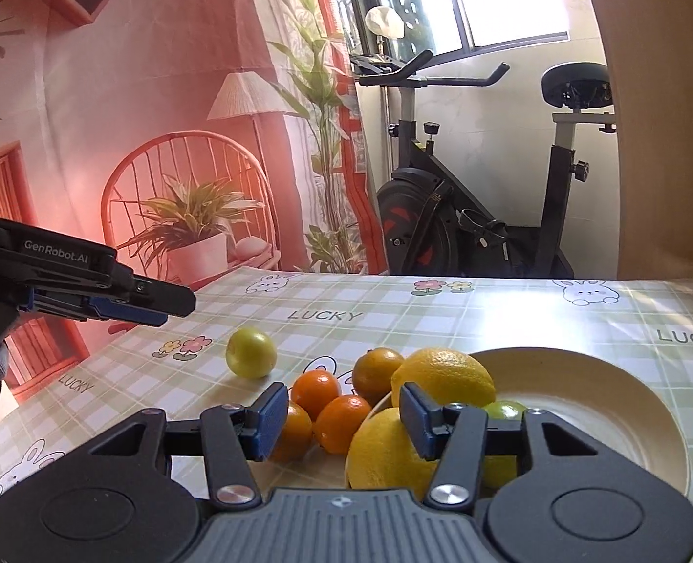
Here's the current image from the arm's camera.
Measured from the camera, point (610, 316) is 29.2 cm away.
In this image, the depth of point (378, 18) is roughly 138.1 cm.
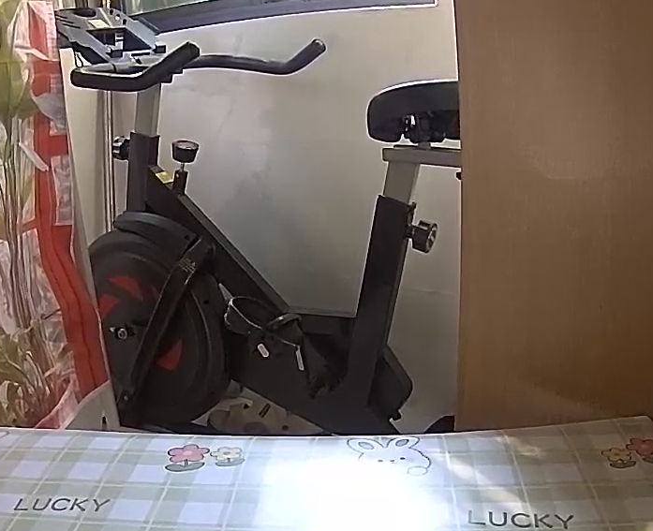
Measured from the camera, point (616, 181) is 66.1 cm away.
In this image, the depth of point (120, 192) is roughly 172.3 cm.
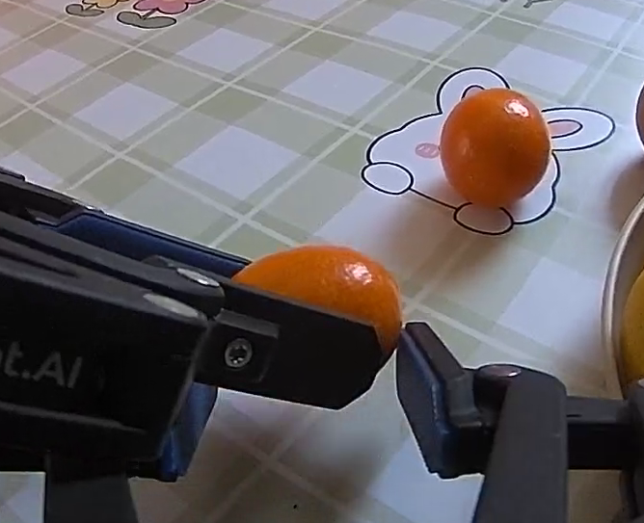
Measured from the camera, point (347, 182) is 24.4 cm away.
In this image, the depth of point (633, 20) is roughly 32.4 cm.
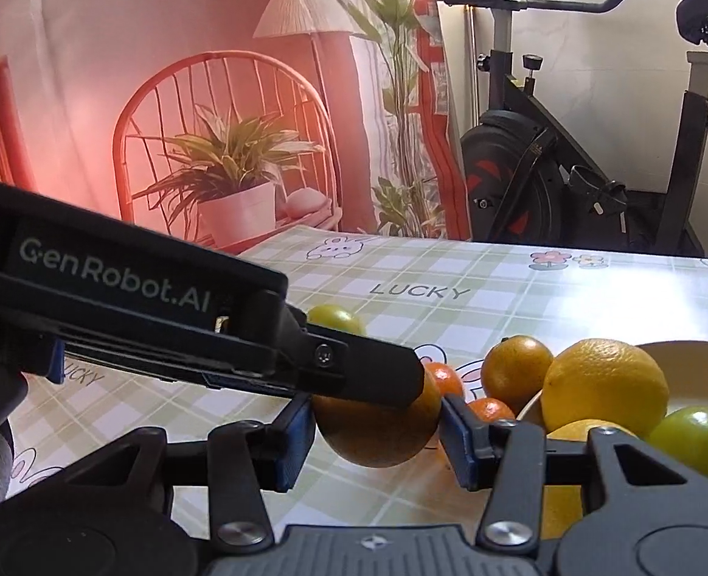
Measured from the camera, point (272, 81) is 73.1 cm away.
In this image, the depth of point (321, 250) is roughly 55.5 cm.
